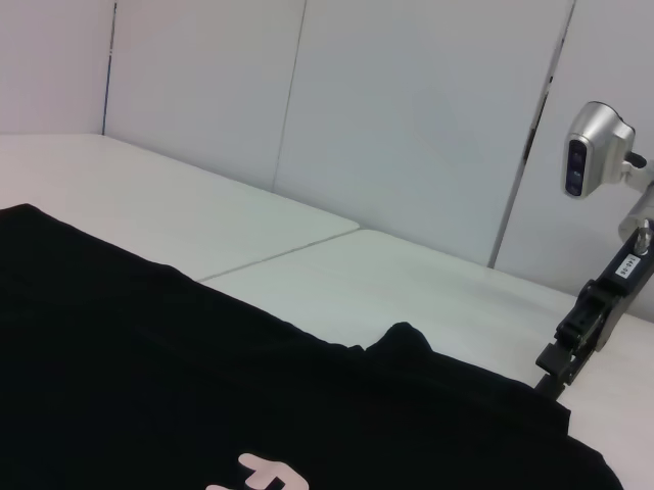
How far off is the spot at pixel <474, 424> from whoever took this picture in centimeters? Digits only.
45.3
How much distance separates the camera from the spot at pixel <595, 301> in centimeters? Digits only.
52.5
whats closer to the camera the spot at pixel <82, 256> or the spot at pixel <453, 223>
spot at pixel <82, 256>
